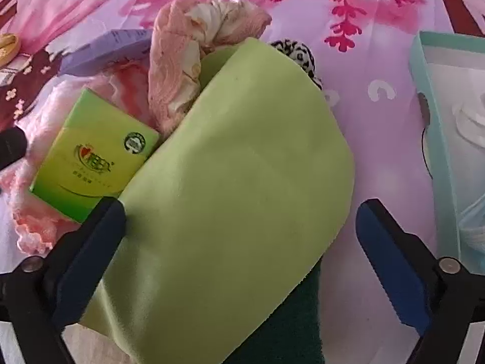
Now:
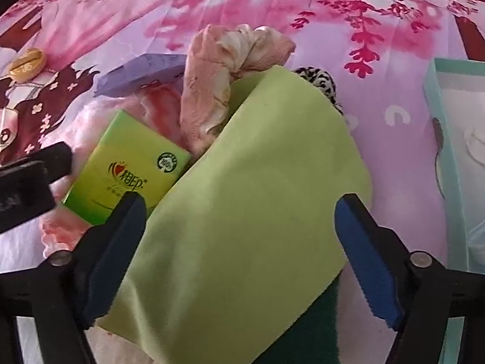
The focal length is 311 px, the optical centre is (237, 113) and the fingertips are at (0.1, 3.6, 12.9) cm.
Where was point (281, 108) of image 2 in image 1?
[254, 82]
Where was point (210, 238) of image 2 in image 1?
[179, 224]
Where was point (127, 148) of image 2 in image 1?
[93, 130]
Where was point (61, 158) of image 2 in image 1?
[13, 142]
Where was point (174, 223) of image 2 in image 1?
[141, 209]
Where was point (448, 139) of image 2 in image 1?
[436, 117]
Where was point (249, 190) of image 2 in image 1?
[220, 170]
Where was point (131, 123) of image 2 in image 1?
[98, 103]
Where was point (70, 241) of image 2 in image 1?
[41, 229]
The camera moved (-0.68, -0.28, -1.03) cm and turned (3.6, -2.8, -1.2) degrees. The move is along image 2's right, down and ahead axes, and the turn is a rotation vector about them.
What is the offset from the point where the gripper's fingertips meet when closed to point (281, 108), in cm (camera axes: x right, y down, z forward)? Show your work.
Same point in image 1: (254, 82)
Lens distortion: small
With the camera's turn undone = (254, 82) rotated by (-3.6, 2.8, 1.2) degrees = (270, 102)
Shift in x = 270 - 281 = -11 px
Pixels from centre = 270 - 237 = 33 px
Depth = (focal length * move right - pixels from centre * move ahead) / shift = (311 * (-0.68) - 33 * (-1.03)) / (-11) = (-211.48 - (-33.99)) / (-11) = -177.49 / (-11) = 16.1 cm
Right of the camera = (x - centre x) * depth / focal length = (281 - 237) * 16.1 / 311 = 2.3 cm
Down from the camera = (y - centre y) * depth / focal length = (108 - 113) * 16.1 / 311 = -0.3 cm
From the fingertips = (right, down, depth) - fingertips = (2.3, -0.3, 16.1) - (0.1, 3.6, 12.9) = (2.2, -3.9, 3.2) cm
Between the fingers? no
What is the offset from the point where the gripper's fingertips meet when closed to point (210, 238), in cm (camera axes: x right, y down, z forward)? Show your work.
Same point in image 1: (179, 224)
Lens distortion: too large to triangulate
Estimated depth ~ 11.3 cm
Right of the camera ~ -1.1 cm
Down from the camera ~ 4.8 cm
From the fingertips = (right, down, depth) - fingertips = (-1.1, 4.8, 11.3) - (0.1, 3.6, 12.9) = (-1.2, 1.2, -1.6) cm
Between the fingers? yes
